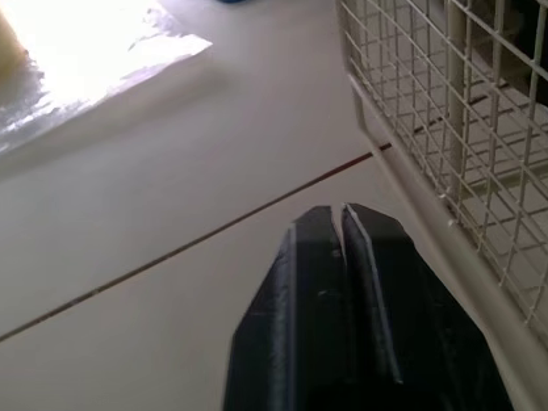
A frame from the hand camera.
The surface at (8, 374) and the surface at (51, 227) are 8.4 cm apart.
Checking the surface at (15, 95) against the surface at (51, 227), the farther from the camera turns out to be the surface at (15, 95).
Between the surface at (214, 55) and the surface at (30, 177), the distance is 14.6 cm.
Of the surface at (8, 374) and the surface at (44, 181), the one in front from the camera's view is the surface at (8, 374).
